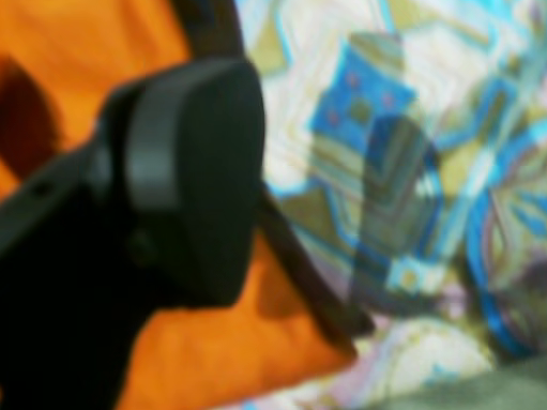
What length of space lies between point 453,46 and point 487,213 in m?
0.053

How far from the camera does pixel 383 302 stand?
184 mm

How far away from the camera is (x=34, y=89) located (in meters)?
0.192

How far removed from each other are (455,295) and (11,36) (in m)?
0.151

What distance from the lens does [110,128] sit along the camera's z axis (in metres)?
0.078

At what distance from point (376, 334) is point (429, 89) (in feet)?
0.256

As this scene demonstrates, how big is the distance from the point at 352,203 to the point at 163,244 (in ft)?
0.357

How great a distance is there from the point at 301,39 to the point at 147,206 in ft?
0.390

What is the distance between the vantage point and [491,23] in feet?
0.543

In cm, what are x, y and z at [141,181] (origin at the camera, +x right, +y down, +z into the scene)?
(-1.5, -0.3, 7.6)

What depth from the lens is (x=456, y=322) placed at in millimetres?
179

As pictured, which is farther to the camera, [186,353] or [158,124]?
[186,353]

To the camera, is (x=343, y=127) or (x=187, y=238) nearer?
(x=187, y=238)

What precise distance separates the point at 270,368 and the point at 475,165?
0.083 meters

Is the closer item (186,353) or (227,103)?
(227,103)

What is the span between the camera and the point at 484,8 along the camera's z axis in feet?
0.543

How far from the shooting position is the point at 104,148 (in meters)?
0.077

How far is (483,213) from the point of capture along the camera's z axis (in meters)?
0.173

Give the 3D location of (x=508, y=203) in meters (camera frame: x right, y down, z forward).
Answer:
(0.072, 0.000, 0.171)

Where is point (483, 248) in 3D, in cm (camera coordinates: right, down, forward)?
(6.4, 1.4, 17.4)

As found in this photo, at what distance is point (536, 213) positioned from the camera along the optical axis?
6.65 inches
